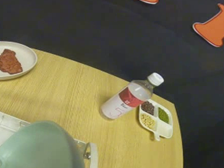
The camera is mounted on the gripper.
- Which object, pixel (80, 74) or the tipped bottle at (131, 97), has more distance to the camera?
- Pixel (80, 74)
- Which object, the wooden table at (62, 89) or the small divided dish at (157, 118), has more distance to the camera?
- The small divided dish
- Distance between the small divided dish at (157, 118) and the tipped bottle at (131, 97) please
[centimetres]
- 22.8 cm
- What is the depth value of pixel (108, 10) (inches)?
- 17.1 in
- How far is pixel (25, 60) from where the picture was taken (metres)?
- 0.399 m
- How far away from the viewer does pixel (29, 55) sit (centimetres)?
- 41.2 cm
